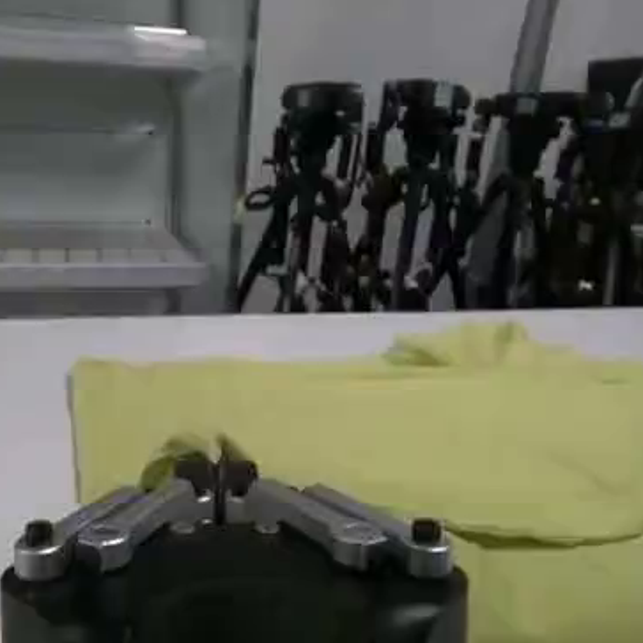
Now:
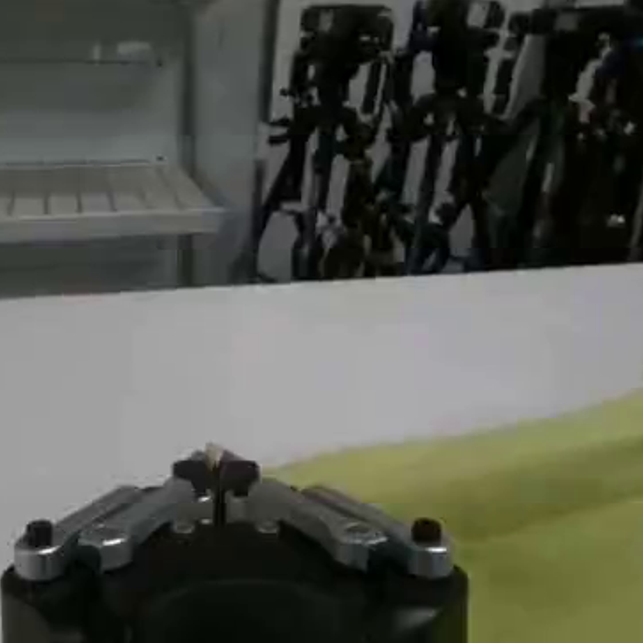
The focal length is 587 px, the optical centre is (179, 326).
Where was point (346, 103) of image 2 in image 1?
[324, 171]
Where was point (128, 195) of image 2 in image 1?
[115, 250]
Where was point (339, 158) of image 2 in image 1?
[317, 220]
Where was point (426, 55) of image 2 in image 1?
[397, 132]
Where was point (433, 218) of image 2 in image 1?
[411, 283]
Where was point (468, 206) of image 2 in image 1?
[446, 273]
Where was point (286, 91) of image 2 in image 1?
[269, 160]
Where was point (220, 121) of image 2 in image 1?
[204, 183]
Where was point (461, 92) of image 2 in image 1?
[433, 166]
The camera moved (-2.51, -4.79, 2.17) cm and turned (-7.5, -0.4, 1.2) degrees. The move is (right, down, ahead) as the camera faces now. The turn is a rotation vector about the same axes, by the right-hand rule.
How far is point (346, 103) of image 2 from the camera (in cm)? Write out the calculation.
Match in image 1: (324, 171)
Lens distortion: small
With the camera's turn undone = (324, 171) rotated by (7.5, 0.4, -1.2) degrees = (331, 82)
Parallax in y = 82 - 103 = -21 px
Pixels from centre = 82 - 326 = -244 px
Depth = (focal length * move down - pixels from centre * move ahead) / parallax = (587 * (-4.79) - (-244) * 2.17) / (-21) = (-2811.73 - (-529.48)) / (-21) = -2282.25 / (-21) = 108.7 cm
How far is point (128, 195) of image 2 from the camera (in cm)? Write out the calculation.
Match in image 1: (115, 250)
Lens distortion: small
With the camera's turn undone = (115, 250) rotated by (7.5, 0.4, -1.2) degrees = (115, 172)
Parallax in y = 172 - 195 = -23 px
Pixels from centre = 172 - 326 = -154 px
Depth = (focal length * move down - pixels from centre * move ahead) / parallax = (587 * (-4.79) - (-154) * 2.17) / (-23) = (-2811.73 - (-334.18)) / (-23) = -2477.55 / (-23) = 107.7 cm
